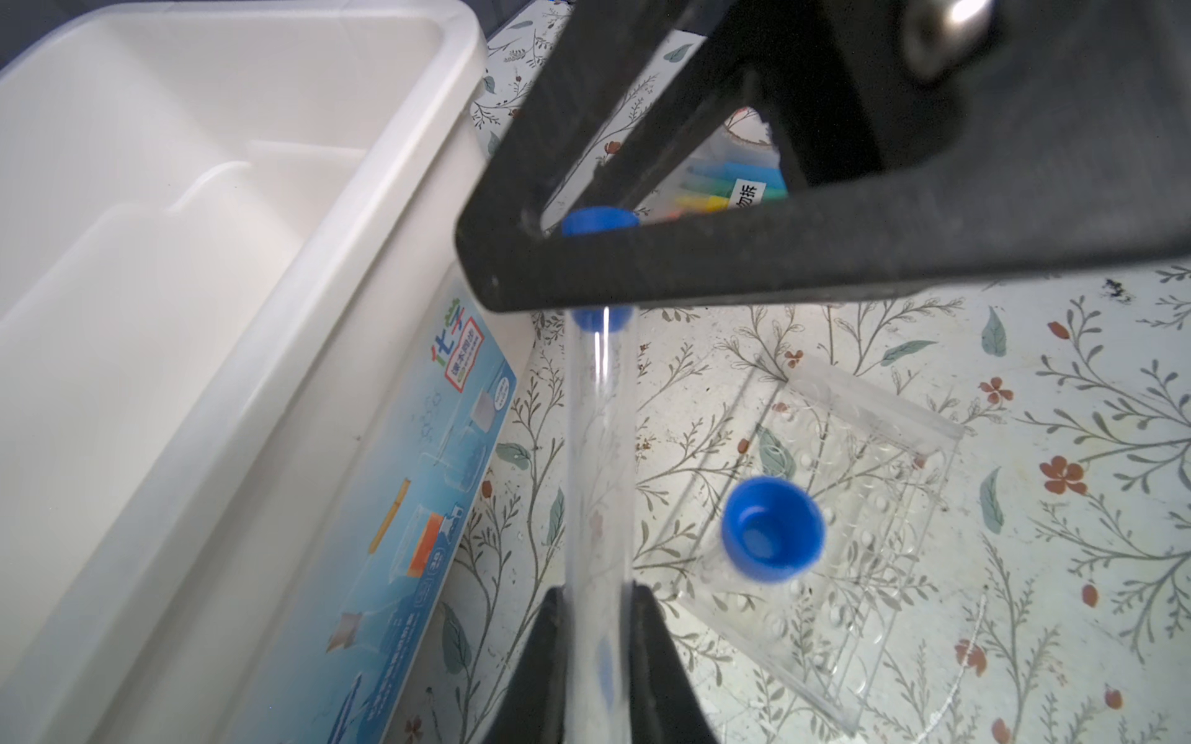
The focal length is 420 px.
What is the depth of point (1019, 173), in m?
0.037
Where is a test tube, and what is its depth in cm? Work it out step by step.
Location: (605, 695)
Edges: (566, 525), (633, 525)
Span in the image = 633 − 566 = 67 px
True span ≈ 1.4 cm
Depth = focal length × true span ÷ span in the image = 420 × 1.4 ÷ 67 = 8.8 cm
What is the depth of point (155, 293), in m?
0.241
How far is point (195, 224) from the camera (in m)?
0.251
